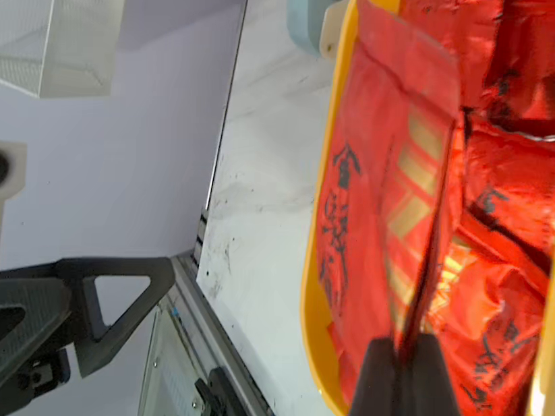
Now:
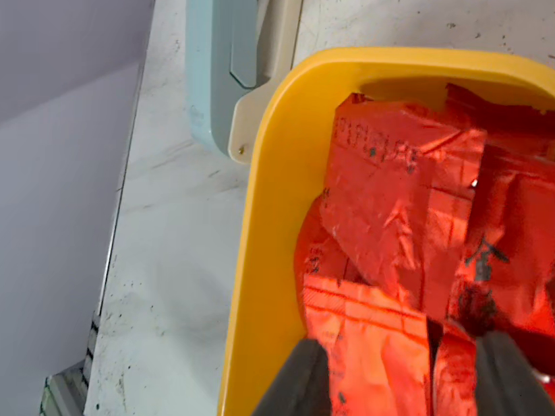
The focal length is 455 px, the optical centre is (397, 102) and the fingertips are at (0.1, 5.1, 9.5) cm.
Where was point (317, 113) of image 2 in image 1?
out of view
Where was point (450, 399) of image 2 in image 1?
[475, 171]
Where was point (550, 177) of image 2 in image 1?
[551, 12]
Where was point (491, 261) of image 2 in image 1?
[509, 79]
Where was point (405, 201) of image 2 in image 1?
[451, 33]
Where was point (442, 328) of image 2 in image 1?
[475, 124]
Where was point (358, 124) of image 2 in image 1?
out of view
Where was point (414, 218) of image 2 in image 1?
[457, 44]
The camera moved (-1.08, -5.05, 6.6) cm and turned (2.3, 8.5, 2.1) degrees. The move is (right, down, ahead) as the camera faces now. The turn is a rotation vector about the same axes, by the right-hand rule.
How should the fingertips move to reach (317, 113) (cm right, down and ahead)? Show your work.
In image 1: out of view, so can't triangulate
Estimated depth ≈ 21.1 cm
Right of the camera = (x - centre x) · depth / focal length = (317 - 397) · 21.1 / 455 = -3.7 cm
Down from the camera = (y - centre y) · depth / focal length = (113 - 102) · 21.1 / 455 = 0.5 cm
Offset = (right, down, depth) - fingertips = (-3.7, 0.5, 21.1) - (0.1, 5.1, 9.5) = (-3.8, -4.6, 11.6) cm
Would closing now pinch that exact spot? no
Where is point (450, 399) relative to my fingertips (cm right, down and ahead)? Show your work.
In image 1: (475, 171)
Lens distortion: small
Without the rotation = (475, 171) rotated by (-2.3, -8.5, -2.1) degrees = (410, 187)
Shift in y = 187 - 399 = -212 px
Pixels from centre = 187 - 102 = 85 px
Depth = (focal length · move down - pixels from centre · move ahead) / shift = (455 · (-5.05) - 85 · 6.6) / (-212) = (-2297.75 - 561) / (-212) = -2858.75 / (-212) = 13.5 cm
Right of the camera ≈ 1.6 cm
Down from the camera ≈ 8.2 cm
Offset = (right, down, depth) - fingertips = (1.6, 8.2, 13.5) - (0.1, 5.1, 9.5) = (1.5, 3.1, 4.0) cm
Would closing now pinch that exact spot? no
